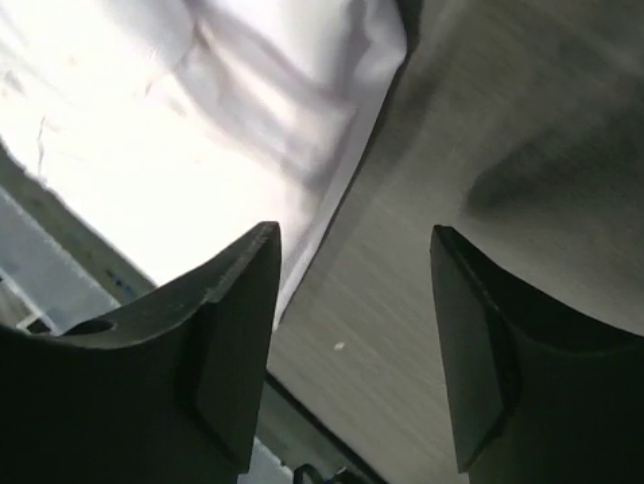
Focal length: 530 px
To be in line with the white cloth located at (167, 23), the fingertips should slide 1.9 inches left.
Measured along the approach axis, the fingertips are short of the white cloth by 1.3 inches.
